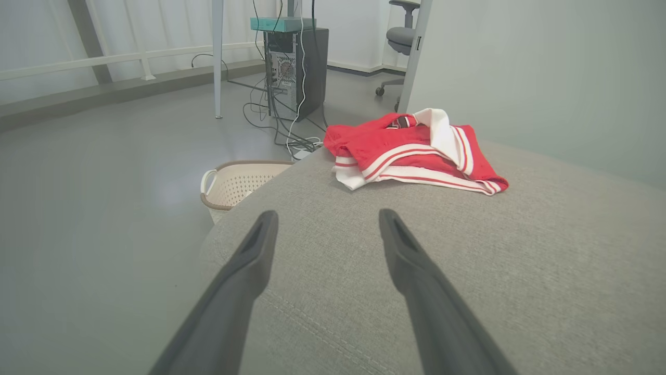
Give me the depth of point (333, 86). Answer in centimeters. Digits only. 215.2
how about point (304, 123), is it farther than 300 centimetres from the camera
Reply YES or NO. NO
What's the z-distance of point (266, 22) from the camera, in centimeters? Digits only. 105.2
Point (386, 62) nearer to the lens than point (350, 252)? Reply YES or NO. NO
